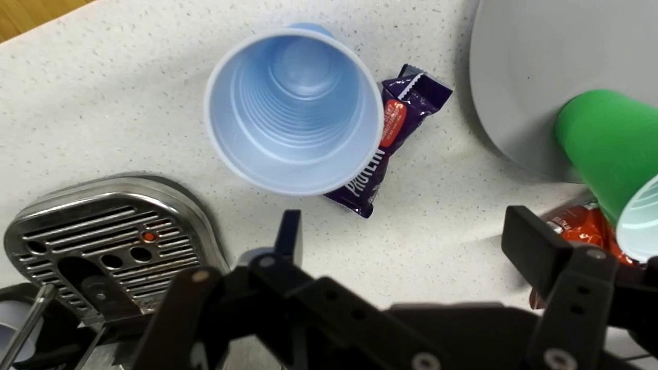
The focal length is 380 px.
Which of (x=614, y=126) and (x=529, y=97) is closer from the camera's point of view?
(x=614, y=126)

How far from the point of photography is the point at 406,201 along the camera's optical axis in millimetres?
371

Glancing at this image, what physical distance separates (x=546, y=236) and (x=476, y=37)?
189 mm

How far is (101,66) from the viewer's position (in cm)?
29.4

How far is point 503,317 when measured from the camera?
0.090 meters

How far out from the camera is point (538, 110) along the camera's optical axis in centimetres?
31.4

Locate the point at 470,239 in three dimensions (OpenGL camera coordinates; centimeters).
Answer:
(14.6, -6.2, -40.0)

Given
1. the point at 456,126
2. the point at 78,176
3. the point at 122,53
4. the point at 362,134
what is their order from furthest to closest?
the point at 78,176
the point at 456,126
the point at 122,53
the point at 362,134

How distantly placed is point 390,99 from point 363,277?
0.746 feet

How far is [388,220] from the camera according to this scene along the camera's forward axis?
38.4 centimetres

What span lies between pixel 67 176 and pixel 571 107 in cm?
44.9

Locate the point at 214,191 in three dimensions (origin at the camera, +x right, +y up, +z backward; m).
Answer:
(-0.114, -0.011, -0.363)

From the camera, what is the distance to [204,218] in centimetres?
34.8

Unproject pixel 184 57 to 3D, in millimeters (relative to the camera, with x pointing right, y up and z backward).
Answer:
(-115, 95, -291)

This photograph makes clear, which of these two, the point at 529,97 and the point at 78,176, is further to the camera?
the point at 78,176

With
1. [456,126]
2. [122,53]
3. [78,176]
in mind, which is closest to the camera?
[122,53]

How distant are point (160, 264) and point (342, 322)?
324mm

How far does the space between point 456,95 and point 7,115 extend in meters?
0.377

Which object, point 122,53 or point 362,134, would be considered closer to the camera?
point 362,134

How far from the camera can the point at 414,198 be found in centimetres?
36.8

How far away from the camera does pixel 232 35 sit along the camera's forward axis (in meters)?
0.282

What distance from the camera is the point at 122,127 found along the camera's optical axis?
0.324 meters

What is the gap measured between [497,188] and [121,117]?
0.347 m
